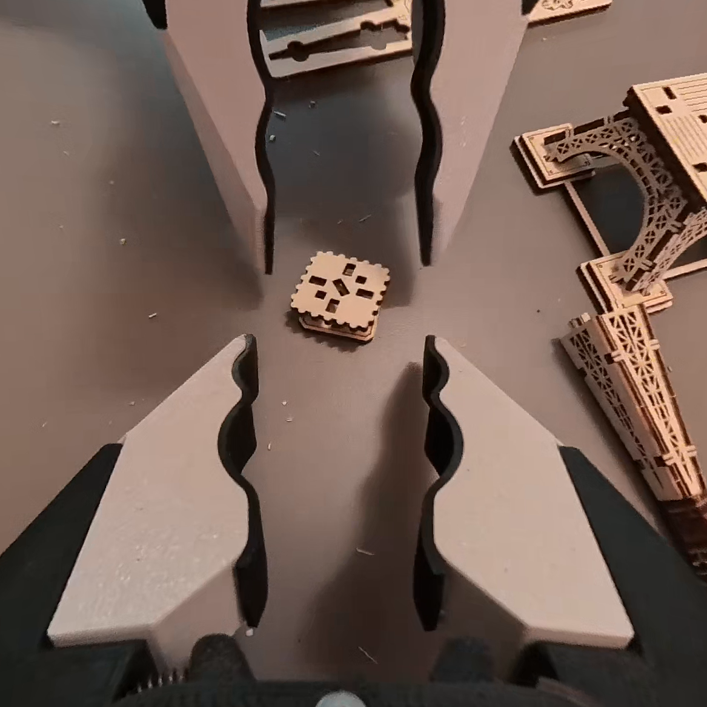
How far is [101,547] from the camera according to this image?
2.72 inches

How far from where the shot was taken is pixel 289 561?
0.449ft

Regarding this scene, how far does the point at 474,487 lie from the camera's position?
8.2 cm

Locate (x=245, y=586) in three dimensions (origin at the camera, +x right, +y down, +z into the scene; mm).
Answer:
(-16, 35, 70)

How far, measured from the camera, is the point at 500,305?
0.575ft

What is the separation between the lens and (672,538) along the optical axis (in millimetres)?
150

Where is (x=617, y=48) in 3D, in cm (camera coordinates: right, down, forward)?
(11.7, -13.4, 22.9)

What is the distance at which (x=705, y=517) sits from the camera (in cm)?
14.0

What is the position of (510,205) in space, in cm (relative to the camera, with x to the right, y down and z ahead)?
(6.0, -5.6, 19.2)

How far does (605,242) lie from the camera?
0.622ft

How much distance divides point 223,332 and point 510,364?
9.7 centimetres

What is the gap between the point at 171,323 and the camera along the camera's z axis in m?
0.160

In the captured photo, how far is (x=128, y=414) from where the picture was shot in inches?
5.81
